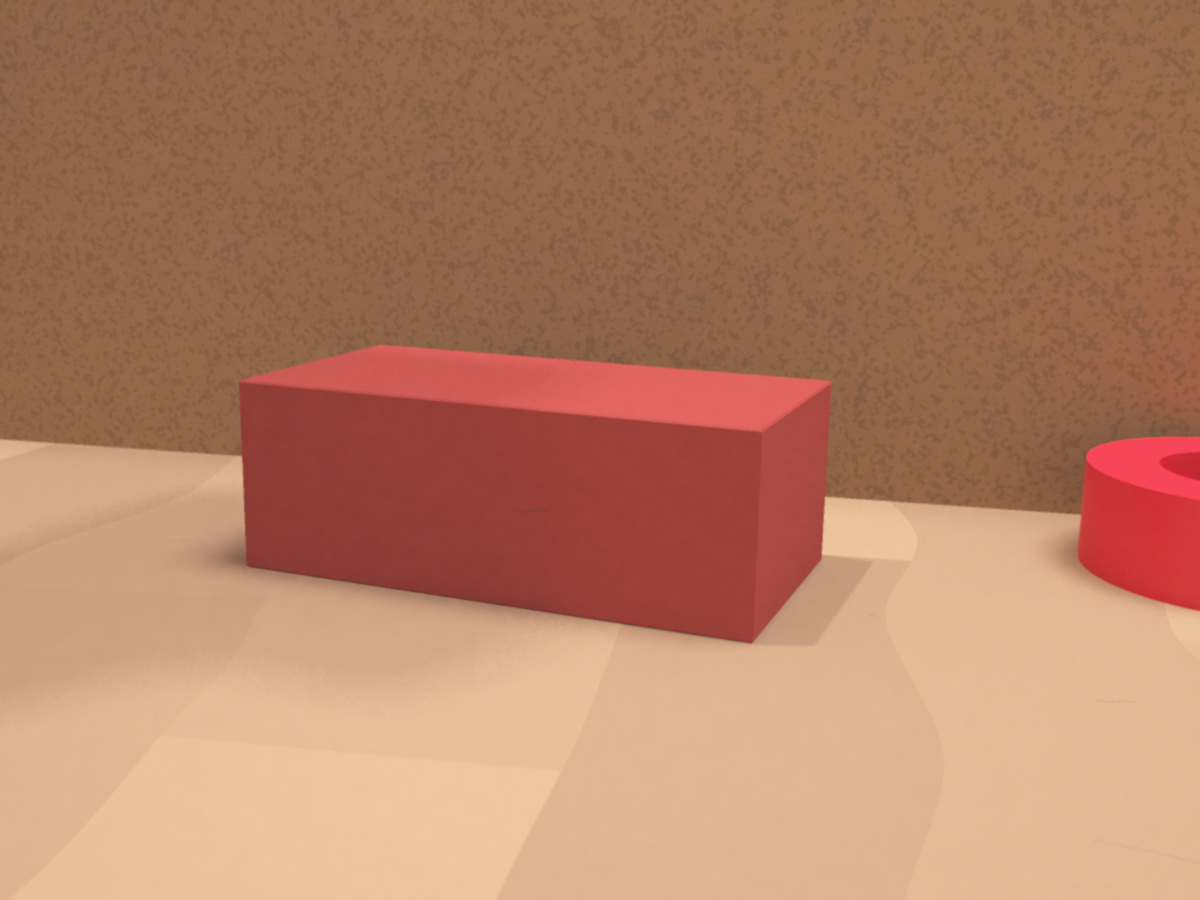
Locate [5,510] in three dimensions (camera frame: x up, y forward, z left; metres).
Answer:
(-0.012, 0.280, 0.121)

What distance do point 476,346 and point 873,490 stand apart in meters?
0.094

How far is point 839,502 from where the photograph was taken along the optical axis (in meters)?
0.297

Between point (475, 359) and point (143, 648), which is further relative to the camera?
point (475, 359)

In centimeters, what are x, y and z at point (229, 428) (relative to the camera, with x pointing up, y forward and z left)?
(0.5, 32.9, 8.8)

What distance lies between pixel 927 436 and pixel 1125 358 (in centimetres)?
4.3

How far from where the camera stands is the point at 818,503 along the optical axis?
0.248 meters

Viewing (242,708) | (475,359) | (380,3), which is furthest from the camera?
(380,3)

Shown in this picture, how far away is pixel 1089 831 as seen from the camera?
156 millimetres

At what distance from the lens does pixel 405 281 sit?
1.023 feet

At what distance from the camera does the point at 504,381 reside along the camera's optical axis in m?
0.241

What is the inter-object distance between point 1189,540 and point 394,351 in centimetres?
14.9

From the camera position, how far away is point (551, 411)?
217mm

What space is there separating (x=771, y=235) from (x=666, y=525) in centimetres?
10.0

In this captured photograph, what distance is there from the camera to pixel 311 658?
20.4 centimetres

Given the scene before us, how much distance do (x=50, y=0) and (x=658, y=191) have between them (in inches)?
5.82

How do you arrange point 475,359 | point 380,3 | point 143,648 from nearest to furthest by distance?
point 143,648
point 475,359
point 380,3

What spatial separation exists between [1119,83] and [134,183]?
0.217 m

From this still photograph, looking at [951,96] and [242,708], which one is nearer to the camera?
[242,708]

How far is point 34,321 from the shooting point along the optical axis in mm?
334

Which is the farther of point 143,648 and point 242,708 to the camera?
point 143,648

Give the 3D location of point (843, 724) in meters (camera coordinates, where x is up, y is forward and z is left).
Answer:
(-0.037, 0.184, -0.032)

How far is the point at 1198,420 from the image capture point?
28.2cm
